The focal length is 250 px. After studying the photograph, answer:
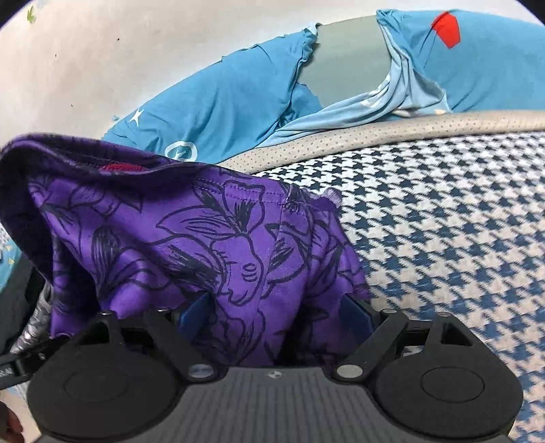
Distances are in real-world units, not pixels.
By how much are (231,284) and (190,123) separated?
344 mm

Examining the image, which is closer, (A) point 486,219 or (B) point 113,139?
(A) point 486,219

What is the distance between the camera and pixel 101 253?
0.110 metres

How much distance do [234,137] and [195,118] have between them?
76 millimetres

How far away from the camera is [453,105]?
9.73 inches

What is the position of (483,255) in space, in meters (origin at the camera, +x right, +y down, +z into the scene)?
(0.165, 0.015, 0.151)

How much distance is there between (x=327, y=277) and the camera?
16.0 cm

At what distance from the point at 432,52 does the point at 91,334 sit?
0.419 m

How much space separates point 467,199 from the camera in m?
0.186

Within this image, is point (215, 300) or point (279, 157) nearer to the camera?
point (215, 300)

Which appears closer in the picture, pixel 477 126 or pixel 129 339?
pixel 129 339

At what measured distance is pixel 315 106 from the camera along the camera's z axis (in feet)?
1.038

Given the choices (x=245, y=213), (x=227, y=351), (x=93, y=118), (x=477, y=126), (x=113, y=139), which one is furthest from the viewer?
(x=93, y=118)

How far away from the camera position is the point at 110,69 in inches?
15.27

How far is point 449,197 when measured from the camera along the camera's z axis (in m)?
0.196

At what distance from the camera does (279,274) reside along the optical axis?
0.133m

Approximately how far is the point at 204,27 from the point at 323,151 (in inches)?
12.69

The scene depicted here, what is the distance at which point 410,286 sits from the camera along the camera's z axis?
0.553 ft

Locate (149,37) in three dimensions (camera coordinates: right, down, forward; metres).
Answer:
(-0.248, -0.392, 0.339)

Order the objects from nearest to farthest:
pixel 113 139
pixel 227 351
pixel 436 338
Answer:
pixel 436 338
pixel 227 351
pixel 113 139

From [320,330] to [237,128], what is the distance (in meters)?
0.319

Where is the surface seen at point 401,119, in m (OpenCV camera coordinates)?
(0.166, -0.152, 0.276)

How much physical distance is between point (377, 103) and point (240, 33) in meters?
0.265
